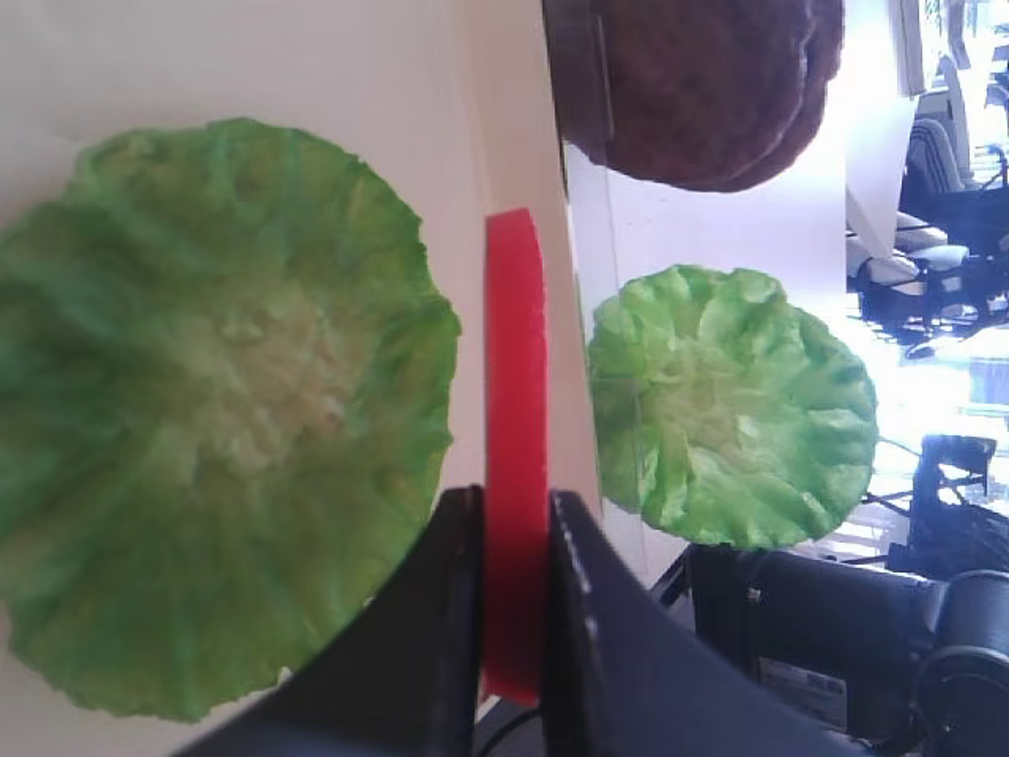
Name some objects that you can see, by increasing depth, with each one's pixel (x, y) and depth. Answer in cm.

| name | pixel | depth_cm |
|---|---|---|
| green lettuce leaf | [227, 349] | 15.8 |
| brown round patty | [823, 48] | 23.4 |
| brown round patty | [702, 90] | 23.9 |
| green lettuce leaf | [726, 410] | 30.1 |

